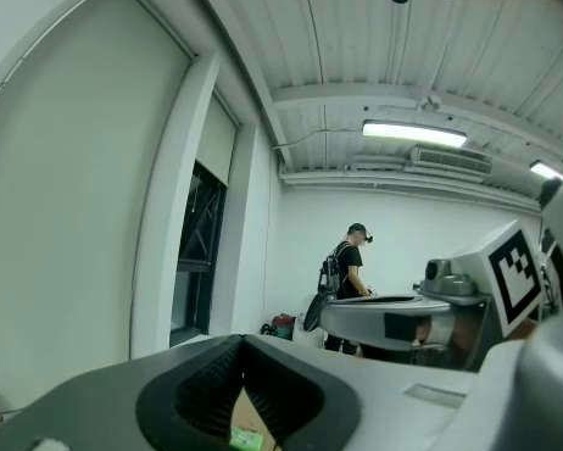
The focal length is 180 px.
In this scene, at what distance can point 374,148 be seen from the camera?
2.618 meters

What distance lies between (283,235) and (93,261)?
2695mm

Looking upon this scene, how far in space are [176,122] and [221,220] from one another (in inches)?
37.23

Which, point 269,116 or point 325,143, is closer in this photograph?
point 269,116

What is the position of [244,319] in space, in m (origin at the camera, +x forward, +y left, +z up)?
(1.696, 0.360, -0.969)

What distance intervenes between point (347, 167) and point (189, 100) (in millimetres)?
2483

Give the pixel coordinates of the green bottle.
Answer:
(245, 440)

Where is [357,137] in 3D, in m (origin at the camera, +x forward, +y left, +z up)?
(2.451, -1.073, 1.227)

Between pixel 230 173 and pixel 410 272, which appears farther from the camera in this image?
pixel 410 272

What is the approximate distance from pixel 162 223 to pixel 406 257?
332.1 centimetres

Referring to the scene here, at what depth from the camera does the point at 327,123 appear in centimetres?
227.1

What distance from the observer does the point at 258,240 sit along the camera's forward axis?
2031 millimetres

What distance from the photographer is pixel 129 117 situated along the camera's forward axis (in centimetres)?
66.4

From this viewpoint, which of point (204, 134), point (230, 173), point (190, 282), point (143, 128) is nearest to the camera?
point (143, 128)

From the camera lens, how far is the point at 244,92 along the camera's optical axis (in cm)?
156.5

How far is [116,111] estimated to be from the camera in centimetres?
58.7

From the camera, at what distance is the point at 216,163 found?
1527mm

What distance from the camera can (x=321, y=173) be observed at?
2.809 meters
